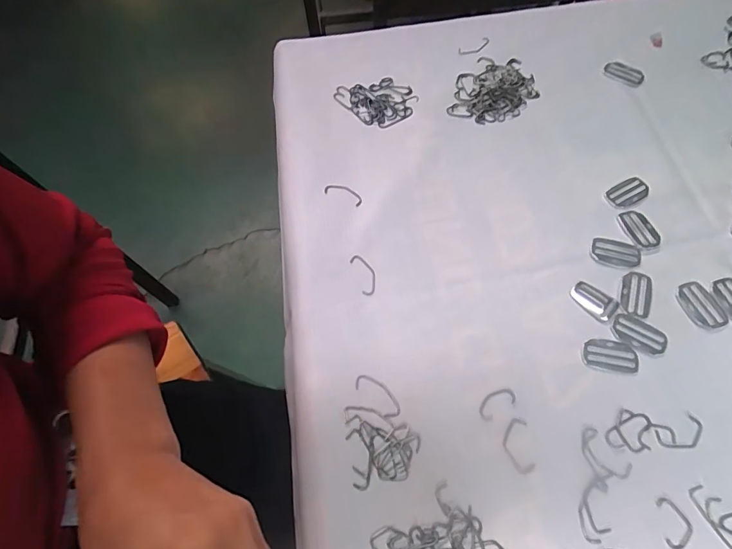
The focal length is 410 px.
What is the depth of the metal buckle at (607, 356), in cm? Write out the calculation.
Edges: (582, 351), (638, 360)
Real size ≈ 5.0 cm
Apparent size = √((638 − 582)² + (360 − 351)²) = 57 px
Depth = focal length × real size / apparent size = 410 × 5.0 / 57 = 36.0 cm
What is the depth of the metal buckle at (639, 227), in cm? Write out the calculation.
Edges: (624, 212), (655, 248)
Real size ≈ 4.8 cm
Apparent size = √((655 − 624)² + (248 − 212)²) = 48 px
Depth = focal length × real size / apparent size = 410 × 4.8 / 48 = 41.0 cm
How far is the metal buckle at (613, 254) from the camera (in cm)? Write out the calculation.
Edges: (590, 247), (641, 258)
Real size ≈ 5.1 cm
Apparent size = √((641 − 590)² + (258 − 247)²) = 52 px
Depth = focal length × real size / apparent size = 410 × 5.1 / 52 = 40.2 cm
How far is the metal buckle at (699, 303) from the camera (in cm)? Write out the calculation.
Edges: (684, 283), (718, 328)
Real size ≈ 5.2 cm
Apparent size = √((718 − 684)² + (328 − 283)²) = 56 px
Depth = focal length × real size / apparent size = 410 × 5.2 / 56 = 38.1 cm
